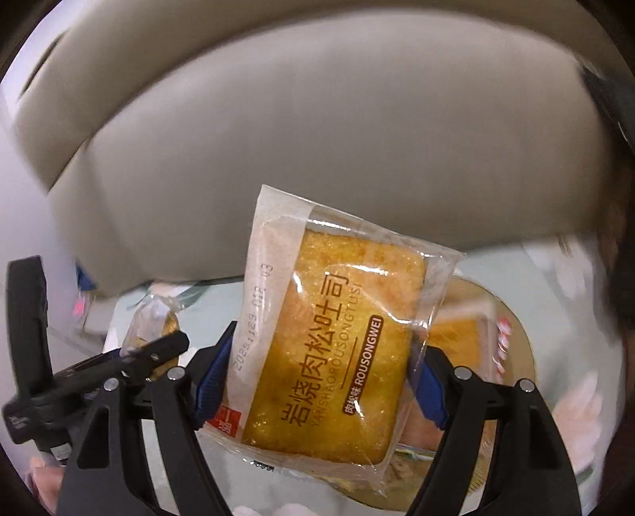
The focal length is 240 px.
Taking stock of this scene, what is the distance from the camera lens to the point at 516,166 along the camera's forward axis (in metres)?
0.209

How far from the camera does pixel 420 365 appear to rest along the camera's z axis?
0.290 feet

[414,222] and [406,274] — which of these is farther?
[414,222]

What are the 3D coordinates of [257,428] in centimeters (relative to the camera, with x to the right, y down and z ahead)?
(-2.5, 6.3, 7.8)

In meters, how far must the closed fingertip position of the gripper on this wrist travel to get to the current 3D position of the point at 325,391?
0.048

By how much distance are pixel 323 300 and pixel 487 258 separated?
34.6 centimetres

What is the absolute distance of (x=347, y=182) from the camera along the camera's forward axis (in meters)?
0.254

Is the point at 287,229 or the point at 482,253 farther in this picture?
the point at 482,253

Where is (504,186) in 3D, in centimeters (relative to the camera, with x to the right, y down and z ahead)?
(23.0, -10.1, 22.9)

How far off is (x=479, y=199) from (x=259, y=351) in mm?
296

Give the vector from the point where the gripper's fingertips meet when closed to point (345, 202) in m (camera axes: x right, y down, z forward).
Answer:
(0.027, -0.110, 0.143)

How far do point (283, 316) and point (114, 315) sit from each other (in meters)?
0.561

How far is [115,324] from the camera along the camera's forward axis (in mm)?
387

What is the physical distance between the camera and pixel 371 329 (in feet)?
0.289

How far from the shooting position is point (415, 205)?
0.266 metres

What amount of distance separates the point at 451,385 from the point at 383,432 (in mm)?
35

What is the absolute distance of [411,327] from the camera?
0.089 m

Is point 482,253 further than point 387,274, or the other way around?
point 482,253

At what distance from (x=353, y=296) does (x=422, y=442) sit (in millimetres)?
173

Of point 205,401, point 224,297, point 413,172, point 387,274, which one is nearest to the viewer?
point 205,401

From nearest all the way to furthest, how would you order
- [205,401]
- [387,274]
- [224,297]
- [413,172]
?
[205,401] < [387,274] < [413,172] < [224,297]

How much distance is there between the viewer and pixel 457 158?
0.218m

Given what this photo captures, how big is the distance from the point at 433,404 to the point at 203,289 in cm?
40.9

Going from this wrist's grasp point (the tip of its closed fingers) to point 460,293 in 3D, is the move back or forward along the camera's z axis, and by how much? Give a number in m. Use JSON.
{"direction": "forward", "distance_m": 0.116}

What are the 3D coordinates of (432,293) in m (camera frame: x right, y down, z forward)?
(0.045, 0.011, 0.090)

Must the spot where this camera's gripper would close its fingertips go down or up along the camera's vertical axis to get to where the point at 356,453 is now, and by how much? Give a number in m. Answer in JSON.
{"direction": "down", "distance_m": 0.039}

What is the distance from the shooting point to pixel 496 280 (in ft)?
0.974
